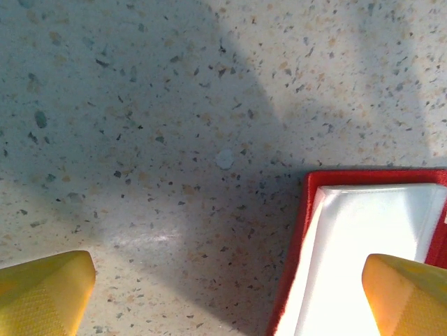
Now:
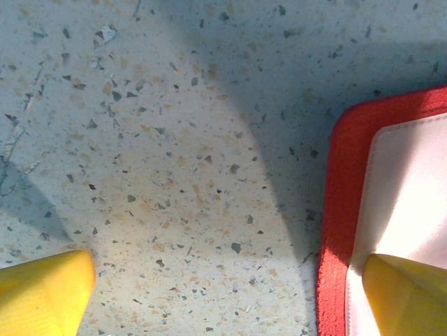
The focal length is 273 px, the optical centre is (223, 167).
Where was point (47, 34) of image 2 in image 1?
out of view
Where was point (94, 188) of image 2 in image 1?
out of view
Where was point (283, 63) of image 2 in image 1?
[37, 242]
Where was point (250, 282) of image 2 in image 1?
out of view
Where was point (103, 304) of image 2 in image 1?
out of view
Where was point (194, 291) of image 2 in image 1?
out of view
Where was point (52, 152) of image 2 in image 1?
out of view
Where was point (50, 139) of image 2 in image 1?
out of view
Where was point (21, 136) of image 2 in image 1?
out of view
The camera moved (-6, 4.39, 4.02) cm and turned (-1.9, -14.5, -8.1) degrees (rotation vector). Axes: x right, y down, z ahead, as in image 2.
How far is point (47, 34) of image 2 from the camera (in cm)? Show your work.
Same point in image 1: out of view, so can't triangulate
Depth by eye ~ 7.2 cm
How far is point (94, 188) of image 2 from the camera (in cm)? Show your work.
Same point in image 1: out of view, so can't triangulate
Depth by eye ~ 8.8 cm
